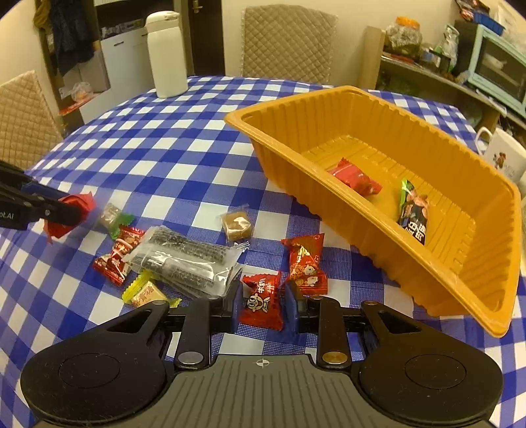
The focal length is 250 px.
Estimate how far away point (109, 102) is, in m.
1.706
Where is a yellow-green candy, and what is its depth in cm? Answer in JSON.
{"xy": [146, 291], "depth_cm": 15.8}
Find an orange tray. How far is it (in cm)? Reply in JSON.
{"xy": [362, 230], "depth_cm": 16.8}
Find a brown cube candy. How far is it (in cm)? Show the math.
Location: (237, 224)
Edge pixels: (232, 211), (242, 241)
Size in the image = √((242 - 232)² + (241 - 211)²) = 32 px
Real size ≈ 2.6 cm
Distance = focal length × real size / size in the image = 250 × 2.6 / 32 = 20.3 cm
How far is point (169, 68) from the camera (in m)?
0.382
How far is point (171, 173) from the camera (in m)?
0.256
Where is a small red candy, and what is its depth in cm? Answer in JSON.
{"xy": [261, 300], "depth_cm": 13.2}
